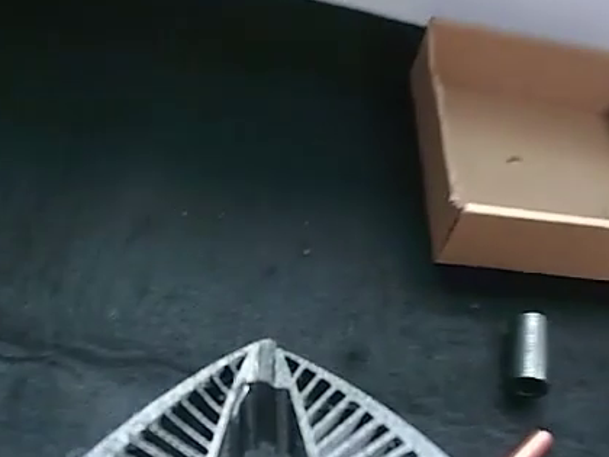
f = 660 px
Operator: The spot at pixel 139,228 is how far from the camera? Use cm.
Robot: approx. 27.8 cm
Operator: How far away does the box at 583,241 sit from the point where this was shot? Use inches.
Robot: approx. 11.8 in
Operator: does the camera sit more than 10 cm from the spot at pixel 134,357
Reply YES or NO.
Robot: YES
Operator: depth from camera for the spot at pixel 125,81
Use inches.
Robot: approx. 13.3 in
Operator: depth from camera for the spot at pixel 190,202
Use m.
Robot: approx. 0.294 m
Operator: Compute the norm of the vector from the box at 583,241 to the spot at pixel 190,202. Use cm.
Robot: approx. 18.0 cm
